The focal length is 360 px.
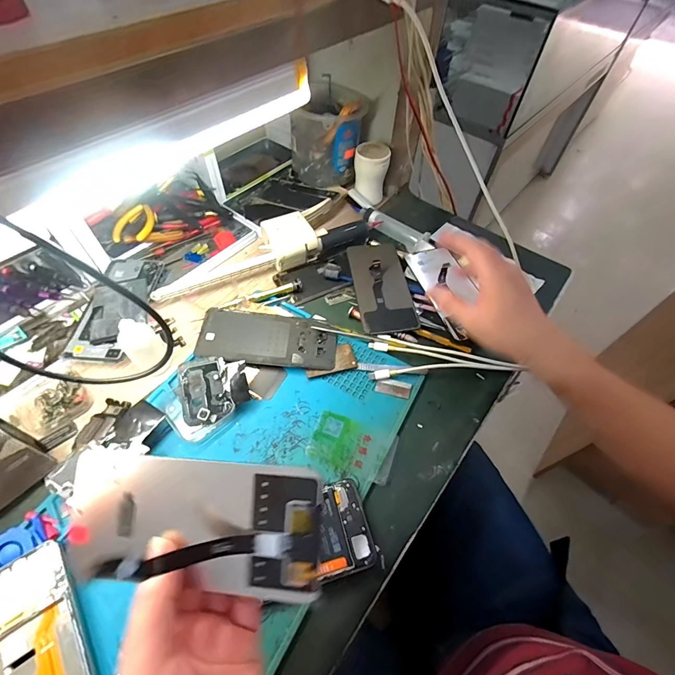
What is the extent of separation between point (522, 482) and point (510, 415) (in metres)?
0.245

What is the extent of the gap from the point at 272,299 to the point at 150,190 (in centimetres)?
27.4

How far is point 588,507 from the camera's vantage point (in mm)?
1010

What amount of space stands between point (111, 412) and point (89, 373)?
0.065 metres

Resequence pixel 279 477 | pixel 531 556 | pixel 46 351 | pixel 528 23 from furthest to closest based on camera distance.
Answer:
pixel 528 23
pixel 531 556
pixel 46 351
pixel 279 477

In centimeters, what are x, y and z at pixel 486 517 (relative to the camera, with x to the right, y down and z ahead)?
(23.4, 28.1, 55.8)

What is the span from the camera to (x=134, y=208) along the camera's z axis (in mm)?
522

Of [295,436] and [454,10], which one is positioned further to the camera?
[454,10]

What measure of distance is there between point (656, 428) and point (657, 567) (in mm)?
927

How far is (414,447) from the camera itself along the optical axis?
37.1 centimetres

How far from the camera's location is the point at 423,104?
0.433 m

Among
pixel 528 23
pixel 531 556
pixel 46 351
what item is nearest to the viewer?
pixel 46 351

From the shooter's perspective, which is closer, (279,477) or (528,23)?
(279,477)

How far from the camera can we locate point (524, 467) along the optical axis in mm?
1170

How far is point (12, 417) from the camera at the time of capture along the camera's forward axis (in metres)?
0.374

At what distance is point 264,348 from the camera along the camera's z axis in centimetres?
42.2

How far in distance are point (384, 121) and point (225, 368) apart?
1.566 ft

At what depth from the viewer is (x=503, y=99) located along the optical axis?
99.8cm

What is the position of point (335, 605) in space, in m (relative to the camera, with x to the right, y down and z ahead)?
(-0.002, 0.217, 0.288)

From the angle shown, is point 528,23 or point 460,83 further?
point 460,83

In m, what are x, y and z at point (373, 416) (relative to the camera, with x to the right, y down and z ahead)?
(0.039, 0.086, 0.386)

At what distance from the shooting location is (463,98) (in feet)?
3.414

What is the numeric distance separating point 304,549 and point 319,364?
0.232m
